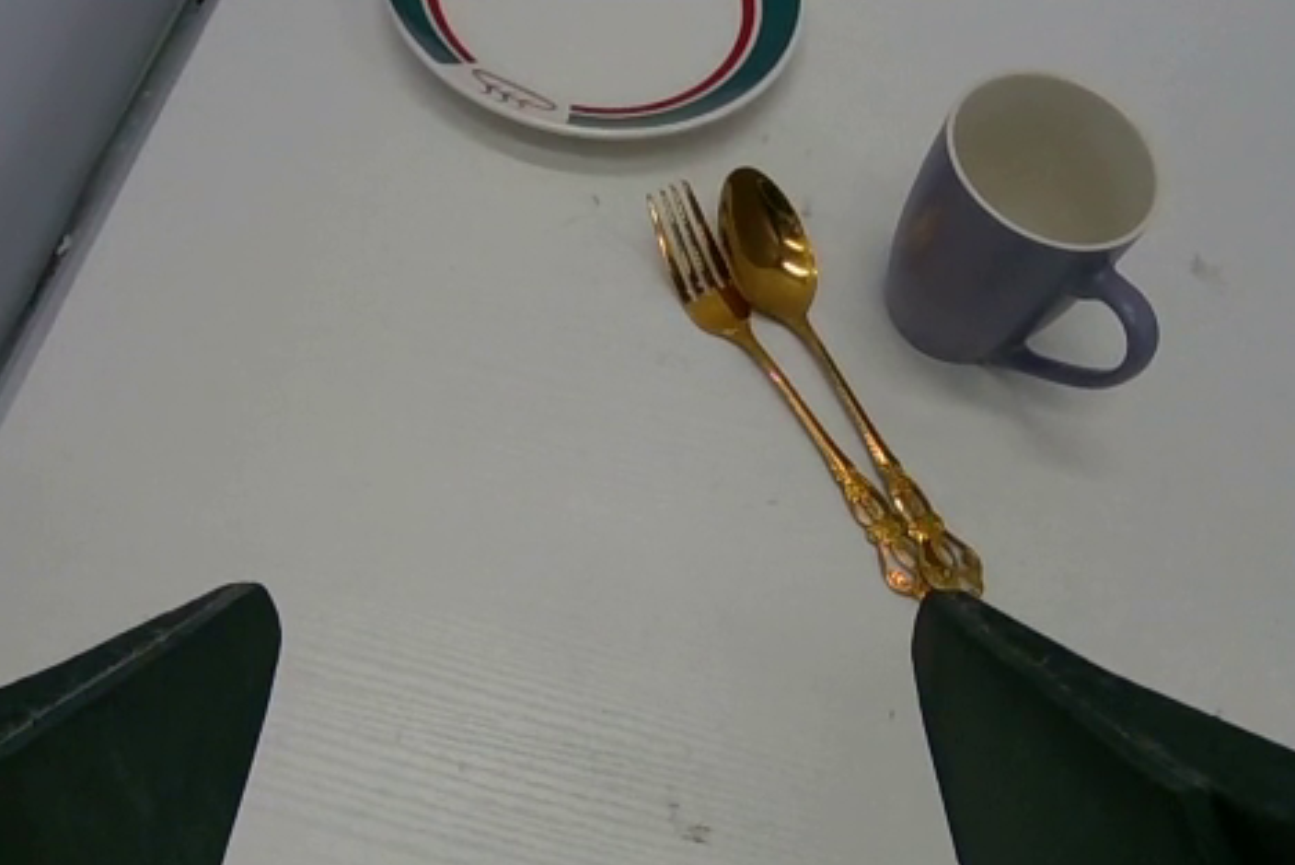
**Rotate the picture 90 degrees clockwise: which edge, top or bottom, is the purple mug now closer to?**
bottom

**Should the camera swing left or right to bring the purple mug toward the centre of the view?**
right

